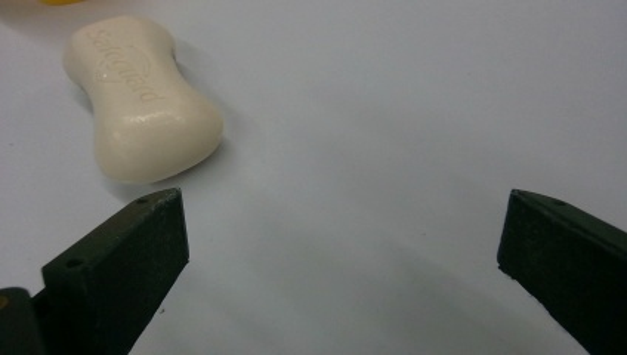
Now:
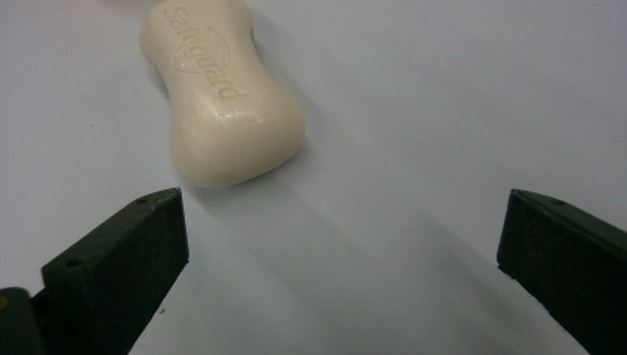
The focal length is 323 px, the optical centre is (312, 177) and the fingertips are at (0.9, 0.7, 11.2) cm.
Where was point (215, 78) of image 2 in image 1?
[136, 85]
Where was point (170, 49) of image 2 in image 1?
[93, 64]
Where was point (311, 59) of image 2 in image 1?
[230, 75]
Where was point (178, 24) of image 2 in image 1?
[100, 44]
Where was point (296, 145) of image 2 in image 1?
[216, 141]
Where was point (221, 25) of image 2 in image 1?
[142, 44]
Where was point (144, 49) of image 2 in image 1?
[68, 70]
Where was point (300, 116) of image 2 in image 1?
[217, 116]
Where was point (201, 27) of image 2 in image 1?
[123, 45]
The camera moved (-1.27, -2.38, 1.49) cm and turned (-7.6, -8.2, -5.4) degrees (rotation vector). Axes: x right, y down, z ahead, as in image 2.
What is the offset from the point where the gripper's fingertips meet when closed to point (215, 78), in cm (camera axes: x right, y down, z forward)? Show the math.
In image 1: (136, 85)
Lens distortion: small
Without the rotation = (136, 85) rotated by (7.6, 8.2, 5.4) degrees = (196, 30)
Disparity in y = 30 − 78 = -48 px
Pixels from centre = 30 − 177 = -147 px
Depth = (focal length × move down − pixels from centre × move ahead) ÷ disparity = (323 × (-2.38) − (-147) × 1.49) ÷ (-48) = (-768.74 − (-219.03)) ÷ (-48) = -549.71 ÷ (-48) = 11.5 cm
Right of the camera = (x − centre x) × depth ÷ focal length = (215 − 312) × 11.5 ÷ 323 = -3.5 cm
Down from the camera = (y − centre y) × depth ÷ focal length = (78 − 177) × 11.5 ÷ 323 = -3.5 cm
Offset = (right, down, depth) − fingertips = (-3.5, -3.5, 11.5) − (0.9, 0.7, 11.2) = (-4.4, -4.2, 0.3) cm
Would closing now pinch that exact spot? no
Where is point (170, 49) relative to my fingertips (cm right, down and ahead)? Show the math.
In image 1: (93, 64)
Lens distortion: small
Without the rotation = (93, 64) rotated by (7.6, 8.2, 5.4) degrees = (157, 7)
Disparity in y = 7 − 49 = -42 px
Pixels from centre = 7 − 177 = -170 px
Depth = (focal length × move down − pixels from centre × move ahead) ÷ disparity = (323 × (-2.38) − (-170) × 1.49) ÷ (-42) = (-768.74 − (-253.3)) ÷ (-42) = -515.44 ÷ (-42) = 12.3 cm
Right of the camera = (x − centre x) × depth ÷ focal length = (170 − 312) × 12.3 ÷ 323 = -5.4 cm
Down from the camera = (y − centre y) × depth ÷ focal length = (49 − 177) × 12.3 ÷ 323 = -4.9 cm
Offset = (right, down, depth) − fingertips = (-5.4, -4.9, 12.3) − (0.9, 0.7, 11.2) = (-6.3, -5.6, 1.1) cm
Would closing now pinch that exact spot? no
